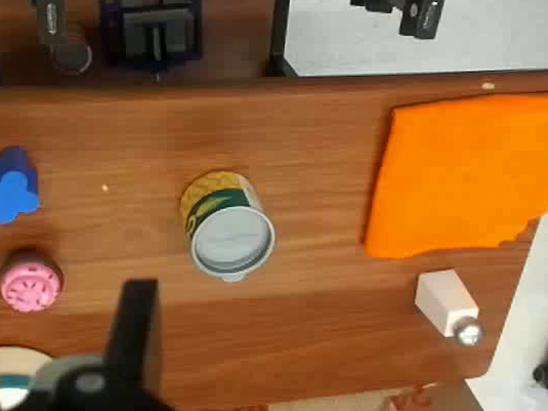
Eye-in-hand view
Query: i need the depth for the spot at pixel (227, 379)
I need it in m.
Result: 0.733 metres
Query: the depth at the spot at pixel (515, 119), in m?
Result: 0.641 metres
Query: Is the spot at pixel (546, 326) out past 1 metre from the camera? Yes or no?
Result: Yes
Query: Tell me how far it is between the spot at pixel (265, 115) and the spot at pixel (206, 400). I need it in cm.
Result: 31.3 centimetres
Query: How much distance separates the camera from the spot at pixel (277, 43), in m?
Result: 1.277 metres
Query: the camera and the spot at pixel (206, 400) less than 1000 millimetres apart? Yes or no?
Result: Yes
